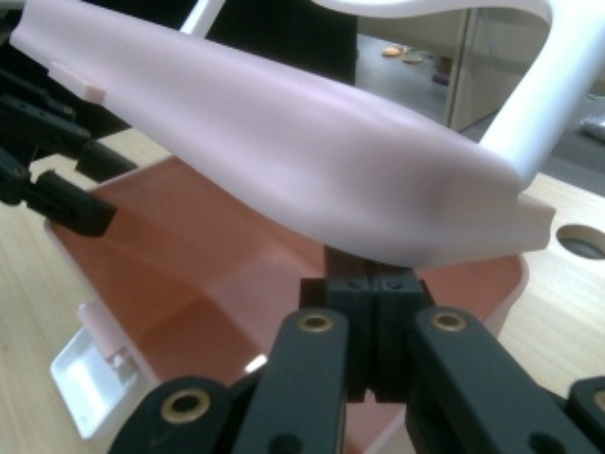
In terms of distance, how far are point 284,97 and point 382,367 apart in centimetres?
5.6

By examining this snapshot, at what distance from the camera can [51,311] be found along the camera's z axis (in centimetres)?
34.6

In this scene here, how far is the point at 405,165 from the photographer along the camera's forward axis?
7.5 cm

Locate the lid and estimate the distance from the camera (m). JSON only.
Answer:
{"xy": [278, 133], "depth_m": 0.081}

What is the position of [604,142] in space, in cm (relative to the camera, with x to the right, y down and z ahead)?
(125.3, -35.0, 164.5)

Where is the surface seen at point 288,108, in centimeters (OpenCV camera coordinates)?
(-0.3, -2.3, 8.0)

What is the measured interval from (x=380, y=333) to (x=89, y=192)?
0.715 feet

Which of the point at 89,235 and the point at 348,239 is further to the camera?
the point at 89,235

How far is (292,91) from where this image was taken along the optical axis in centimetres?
7.9

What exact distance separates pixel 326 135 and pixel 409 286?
0.03 metres

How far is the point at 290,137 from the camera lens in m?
0.08

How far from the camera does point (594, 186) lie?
1.43 meters

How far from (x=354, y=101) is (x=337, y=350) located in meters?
0.04

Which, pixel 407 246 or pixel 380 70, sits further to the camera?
pixel 380 70

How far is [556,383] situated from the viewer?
266 millimetres

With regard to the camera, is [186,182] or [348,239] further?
[186,182]

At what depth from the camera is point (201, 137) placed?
0.10m

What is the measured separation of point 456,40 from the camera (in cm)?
157.2
